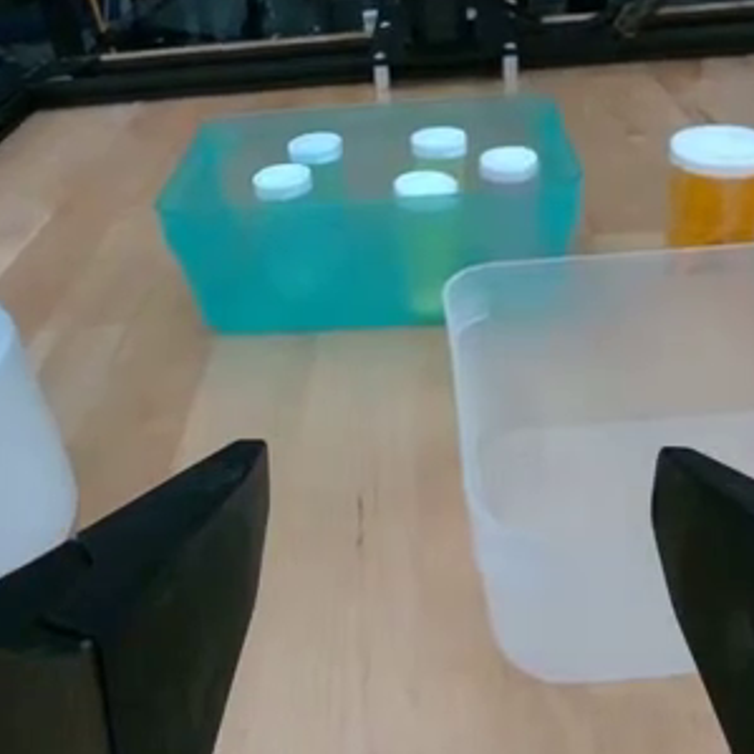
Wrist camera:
Which way should the white lid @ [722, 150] be pushed to move it toward the nearest side edge of the photo, right or left?
Right
To push the white lid out of the shot without it ever being centred, should the camera turn right or left?
Left
